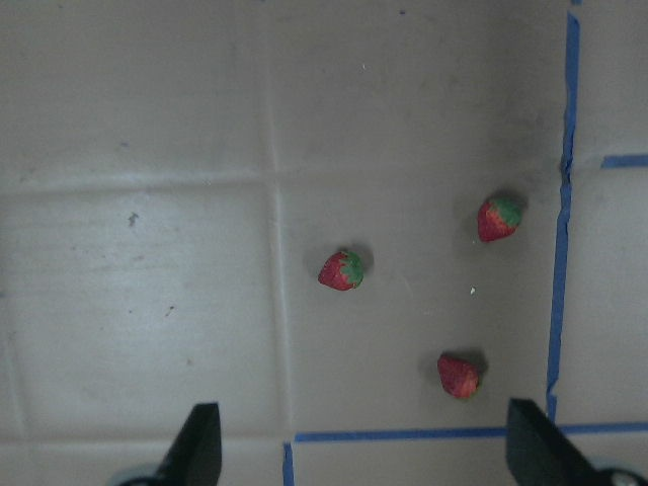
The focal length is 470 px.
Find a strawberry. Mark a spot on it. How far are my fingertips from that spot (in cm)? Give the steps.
Where the fingertips would meet: at (361, 413), depth ≈ 16.0 cm
Strawberry: at (340, 273), depth ≈ 36.7 cm
Ahead = object depth - fingertip depth = 36.7 - 16.0 = 20.7 cm
Right of the fingertips ≈ 0.0 cm
Down from the fingertips ≈ -3.5 cm
Total distance = √(ahead² + right² + down²) = √(20.7² + 0.0² + (-3.5)²) = 21.0 cm
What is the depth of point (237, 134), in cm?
37.3
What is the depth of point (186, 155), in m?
0.38
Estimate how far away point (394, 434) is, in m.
0.43
